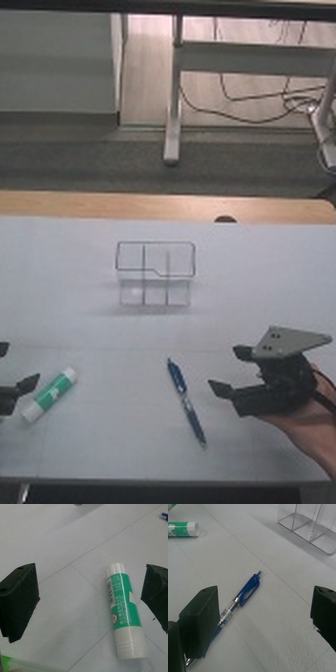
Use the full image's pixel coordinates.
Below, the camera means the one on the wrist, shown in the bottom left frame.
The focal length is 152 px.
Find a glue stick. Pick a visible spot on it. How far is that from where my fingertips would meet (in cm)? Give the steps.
Where the fingertips would meet: at (87, 581), depth ≈ 10.8 cm
Glue stick: at (124, 609), depth ≈ 13.9 cm
Forward = object depth - fingertip depth = 13.9 - 10.8 = 3.1 cm
Right of the fingertips ≈ 3.5 cm
Down from the fingertips ≈ 2.4 cm
Distance = √(forward² + right² + down²) = √(3.1² + 3.5² + 2.4²) = 5.3 cm
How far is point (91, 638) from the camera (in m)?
0.15
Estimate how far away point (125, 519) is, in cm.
24.6
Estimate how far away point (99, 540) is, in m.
0.22
